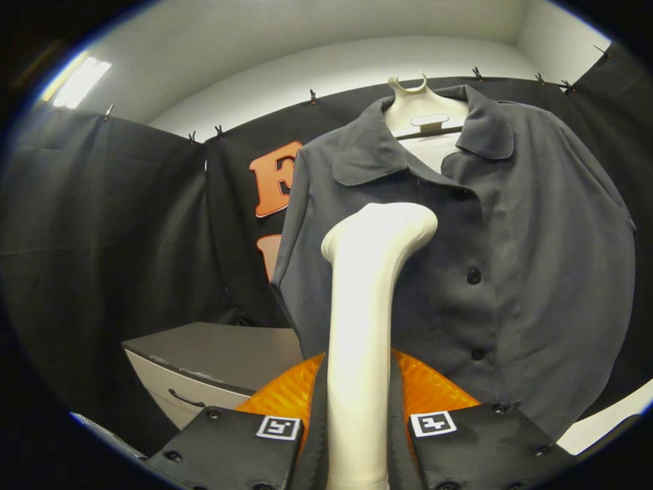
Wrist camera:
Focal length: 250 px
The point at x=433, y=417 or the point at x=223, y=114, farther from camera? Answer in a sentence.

Comparing the point at x=433, y=417 with the point at x=223, y=114, the object at greater depth is the point at x=223, y=114.

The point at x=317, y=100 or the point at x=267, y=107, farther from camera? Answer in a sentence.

Comparing the point at x=317, y=100 with the point at x=267, y=107, the object at greater depth is the point at x=267, y=107.

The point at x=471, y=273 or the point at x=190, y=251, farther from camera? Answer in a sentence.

Comparing the point at x=471, y=273 with the point at x=190, y=251, the object at greater depth is the point at x=190, y=251.

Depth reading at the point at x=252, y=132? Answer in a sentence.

The camera sees the point at x=252, y=132 at a depth of 45.0 in.

